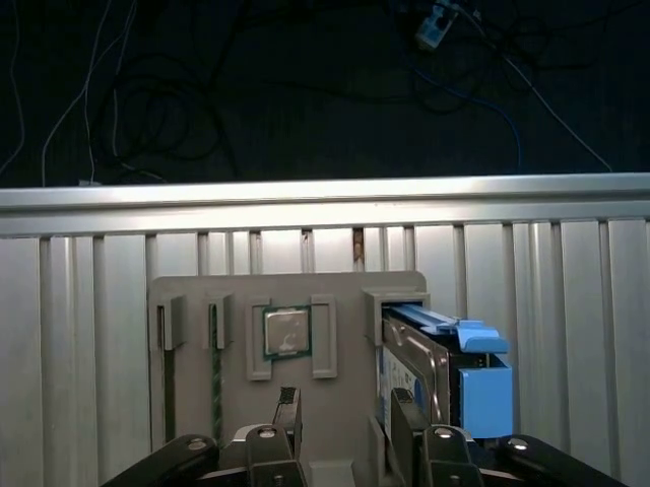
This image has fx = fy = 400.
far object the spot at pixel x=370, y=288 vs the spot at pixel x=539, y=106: the spot at pixel x=539, y=106
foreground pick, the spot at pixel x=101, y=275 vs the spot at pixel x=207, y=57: the spot at pixel x=101, y=275
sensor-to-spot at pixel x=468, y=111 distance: 1184 millimetres
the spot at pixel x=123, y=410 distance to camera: 303 millimetres
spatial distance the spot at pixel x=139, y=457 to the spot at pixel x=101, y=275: 141 millimetres
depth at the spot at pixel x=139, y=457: 302 millimetres
